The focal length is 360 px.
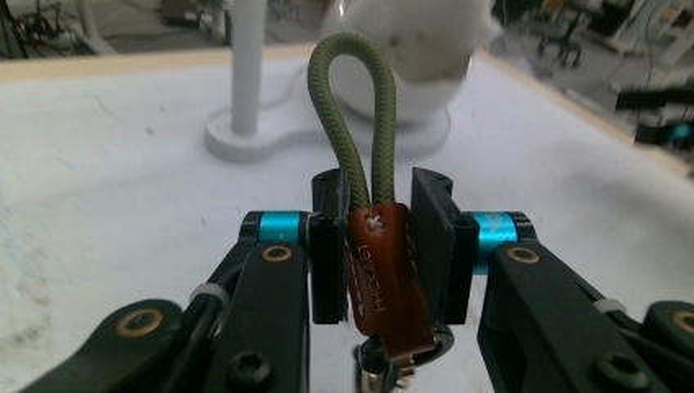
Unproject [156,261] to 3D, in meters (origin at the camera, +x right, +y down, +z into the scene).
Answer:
(-0.105, 0.036, 0.195)

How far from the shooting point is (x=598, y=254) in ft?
0.96

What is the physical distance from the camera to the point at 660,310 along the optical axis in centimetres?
6.1

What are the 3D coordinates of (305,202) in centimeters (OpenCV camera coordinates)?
(-3.0, 0.4, 25.5)

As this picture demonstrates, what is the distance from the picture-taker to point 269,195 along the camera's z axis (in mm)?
251

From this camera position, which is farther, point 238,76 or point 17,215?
point 238,76

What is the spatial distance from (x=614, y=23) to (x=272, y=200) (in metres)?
4.59

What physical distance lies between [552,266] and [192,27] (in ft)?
7.30

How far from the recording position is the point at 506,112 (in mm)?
459

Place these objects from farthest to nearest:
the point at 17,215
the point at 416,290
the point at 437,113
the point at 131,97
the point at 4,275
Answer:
1. the point at 437,113
2. the point at 131,97
3. the point at 17,215
4. the point at 4,275
5. the point at 416,290

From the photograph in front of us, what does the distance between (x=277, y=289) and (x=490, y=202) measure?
279mm

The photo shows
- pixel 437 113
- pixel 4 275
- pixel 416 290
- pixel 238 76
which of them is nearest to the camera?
pixel 416 290

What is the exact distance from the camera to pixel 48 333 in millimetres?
158

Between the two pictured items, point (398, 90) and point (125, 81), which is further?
point (125, 81)

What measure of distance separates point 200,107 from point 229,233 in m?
0.14

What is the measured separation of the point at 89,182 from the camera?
223 mm

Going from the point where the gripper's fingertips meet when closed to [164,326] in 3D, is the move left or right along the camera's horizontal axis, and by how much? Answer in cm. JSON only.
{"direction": "left", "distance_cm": 3.9}

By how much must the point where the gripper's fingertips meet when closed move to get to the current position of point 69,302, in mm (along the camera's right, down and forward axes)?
(-143, 43, 56)

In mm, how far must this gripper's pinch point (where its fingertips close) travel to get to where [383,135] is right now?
29

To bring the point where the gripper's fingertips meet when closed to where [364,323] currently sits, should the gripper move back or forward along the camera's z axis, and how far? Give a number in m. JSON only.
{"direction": "back", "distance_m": 0.018}

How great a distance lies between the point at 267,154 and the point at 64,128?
14.3 centimetres

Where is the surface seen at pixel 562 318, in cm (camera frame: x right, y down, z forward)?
(3.4, 1.9, 5.6)

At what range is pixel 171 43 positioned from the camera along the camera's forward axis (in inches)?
68.15

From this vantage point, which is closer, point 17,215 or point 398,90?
point 17,215

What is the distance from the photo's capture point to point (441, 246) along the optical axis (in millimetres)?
84

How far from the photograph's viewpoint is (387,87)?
0.13 meters

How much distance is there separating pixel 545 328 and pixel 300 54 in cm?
43.5
